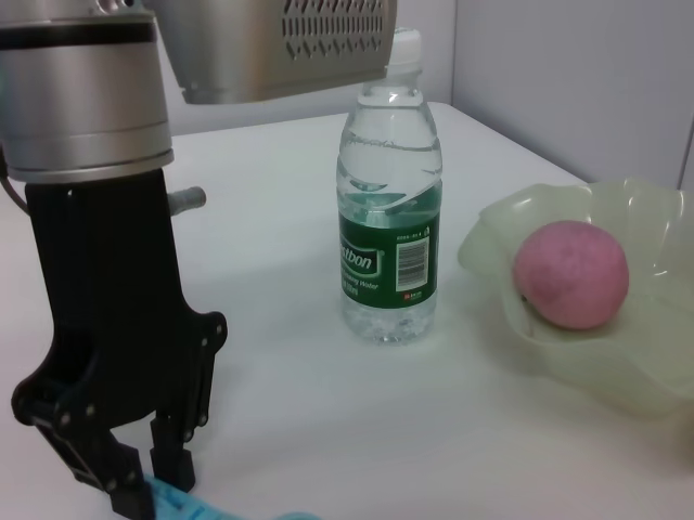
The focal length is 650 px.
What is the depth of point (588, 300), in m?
0.38
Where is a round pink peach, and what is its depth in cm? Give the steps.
Location: (572, 274)
Edge pixels: (535, 232), (614, 315)
Size in the image = √((614 − 535)² + (315 − 232)²) = 115 px
Actual size ≈ 6.6 cm
Depth = focal length × actual size / size in the image = 650 × 6.6 / 115 = 37.3 cm
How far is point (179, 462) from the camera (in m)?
0.29
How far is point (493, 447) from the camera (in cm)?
32.5
